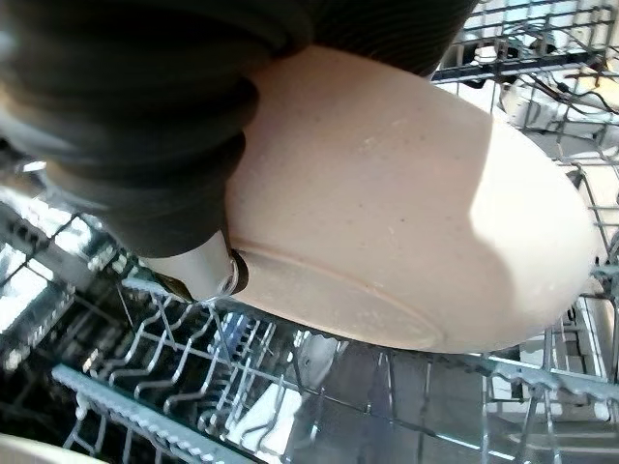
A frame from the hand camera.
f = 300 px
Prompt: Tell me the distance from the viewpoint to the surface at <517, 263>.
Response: 9.5 centimeters.

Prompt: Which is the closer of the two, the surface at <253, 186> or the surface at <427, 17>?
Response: The surface at <427, 17>.

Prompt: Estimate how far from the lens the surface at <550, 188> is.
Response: 9.1 centimeters.

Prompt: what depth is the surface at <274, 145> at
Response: 10.8 centimeters.

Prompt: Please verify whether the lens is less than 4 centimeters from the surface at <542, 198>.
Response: No.

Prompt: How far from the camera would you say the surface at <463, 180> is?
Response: 8.7 centimeters.

